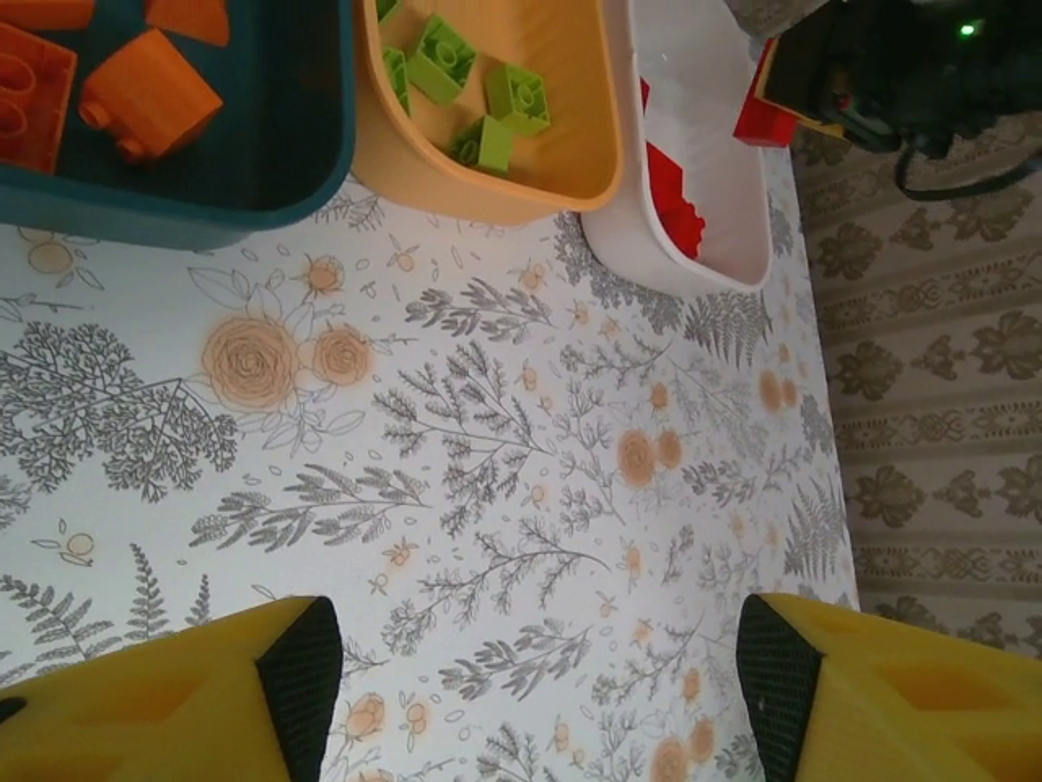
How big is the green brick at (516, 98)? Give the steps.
Physical size: about 3.9 cm
Opposite edges: (510, 66), (523, 133)
Size in pixels = sqrt((523 - 510)^2 + (133 - 66)^2) = 68 px
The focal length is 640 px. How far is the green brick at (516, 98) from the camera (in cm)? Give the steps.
Distance = focal length * physical size / size in pixels = 640 * 3.9 / 68 = 36.7 cm
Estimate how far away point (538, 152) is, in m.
0.397
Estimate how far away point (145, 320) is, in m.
0.242
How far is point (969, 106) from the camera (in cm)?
30.2
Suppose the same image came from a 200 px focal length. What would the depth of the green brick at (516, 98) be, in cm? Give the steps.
Distance = focal length * physical size / size in pixels = 200 * 3.9 / 68 = 11.5 cm
